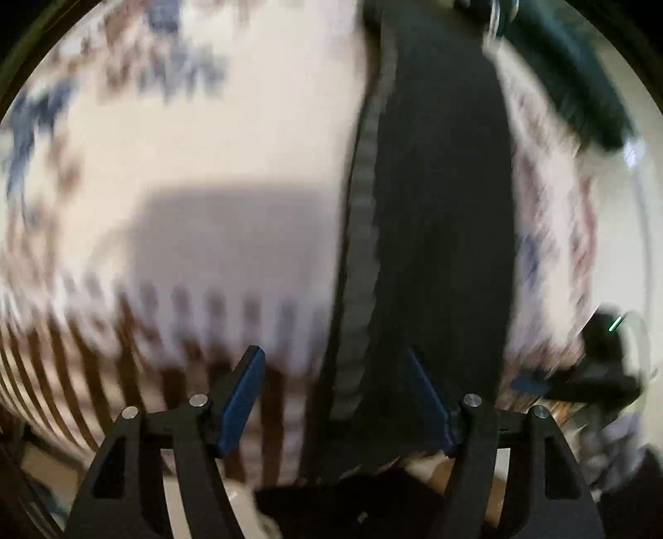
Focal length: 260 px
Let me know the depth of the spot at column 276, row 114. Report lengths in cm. 14.0 centimeters
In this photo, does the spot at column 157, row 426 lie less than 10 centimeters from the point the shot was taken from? yes
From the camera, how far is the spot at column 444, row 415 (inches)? 2.6 inches
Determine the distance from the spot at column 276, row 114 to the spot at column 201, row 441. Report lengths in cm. 17.7 centimeters
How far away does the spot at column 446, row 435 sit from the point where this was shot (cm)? 5.9 centimeters
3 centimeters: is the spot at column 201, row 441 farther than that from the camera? yes
